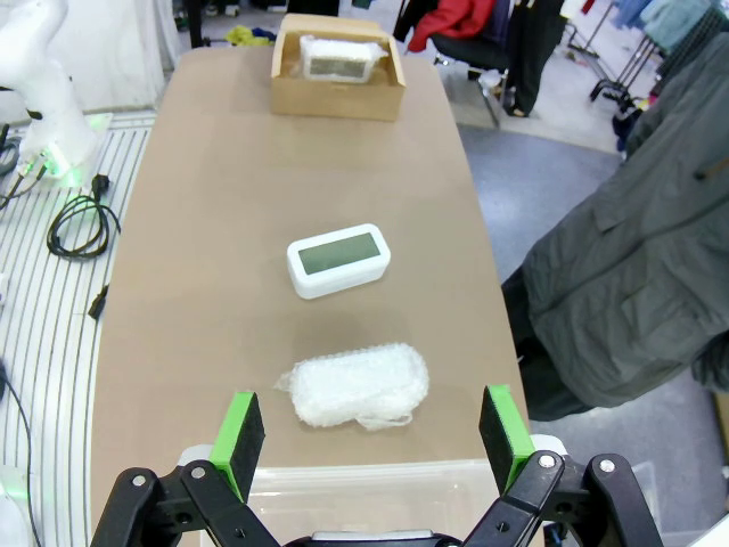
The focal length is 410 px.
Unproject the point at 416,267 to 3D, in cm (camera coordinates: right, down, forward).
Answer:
(7.7, -2.1, 62.5)

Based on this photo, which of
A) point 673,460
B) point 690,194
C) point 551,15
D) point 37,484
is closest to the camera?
point 690,194

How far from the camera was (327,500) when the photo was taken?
449 millimetres

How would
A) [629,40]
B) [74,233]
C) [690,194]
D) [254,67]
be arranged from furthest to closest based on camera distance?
[629,40] → [254,67] → [74,233] → [690,194]

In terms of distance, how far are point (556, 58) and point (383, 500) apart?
3.636 m

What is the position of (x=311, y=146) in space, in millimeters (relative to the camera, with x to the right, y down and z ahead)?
(-96, -239, 705)

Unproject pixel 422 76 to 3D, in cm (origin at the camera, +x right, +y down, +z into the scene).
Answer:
(13.0, -46.8, 86.7)

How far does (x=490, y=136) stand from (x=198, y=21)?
174.1 centimetres

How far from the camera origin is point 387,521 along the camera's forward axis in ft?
1.468

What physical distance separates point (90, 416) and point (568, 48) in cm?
402.6

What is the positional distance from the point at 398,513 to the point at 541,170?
213.6 centimetres

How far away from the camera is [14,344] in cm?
56.6

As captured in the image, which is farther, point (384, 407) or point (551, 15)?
point (551, 15)

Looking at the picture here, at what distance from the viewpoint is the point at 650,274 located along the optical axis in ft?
1.573

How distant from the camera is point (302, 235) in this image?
0.617m

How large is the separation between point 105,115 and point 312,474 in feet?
3.158

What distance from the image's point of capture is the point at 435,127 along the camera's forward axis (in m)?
0.788

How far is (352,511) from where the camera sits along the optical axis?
447mm

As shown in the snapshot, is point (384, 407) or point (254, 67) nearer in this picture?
point (384, 407)

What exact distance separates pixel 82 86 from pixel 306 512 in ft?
7.077

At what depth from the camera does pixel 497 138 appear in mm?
2188

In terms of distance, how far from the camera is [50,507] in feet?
1.508

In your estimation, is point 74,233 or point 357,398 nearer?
point 357,398
